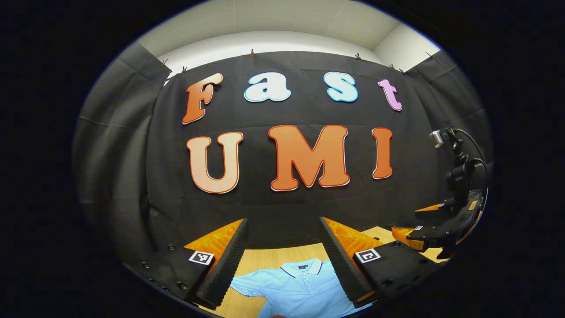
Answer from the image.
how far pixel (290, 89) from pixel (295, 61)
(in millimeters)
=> 263mm
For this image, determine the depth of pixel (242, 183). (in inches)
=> 24.7in
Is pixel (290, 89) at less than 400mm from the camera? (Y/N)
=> N
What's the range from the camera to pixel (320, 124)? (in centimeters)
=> 63.2cm
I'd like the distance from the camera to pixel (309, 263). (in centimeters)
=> 43.6cm
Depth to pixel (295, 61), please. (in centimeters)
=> 64.0cm
